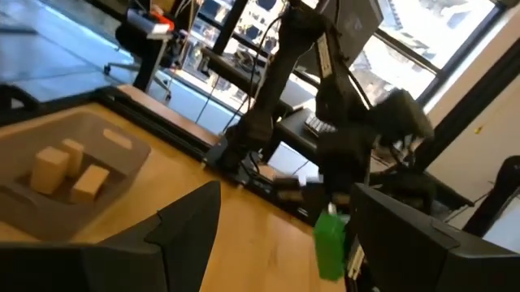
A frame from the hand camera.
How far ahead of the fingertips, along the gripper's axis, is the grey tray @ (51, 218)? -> 18.4cm
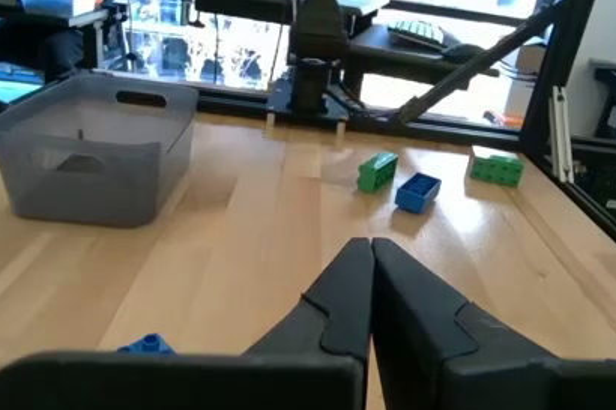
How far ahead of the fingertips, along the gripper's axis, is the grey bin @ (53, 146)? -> 29.3cm
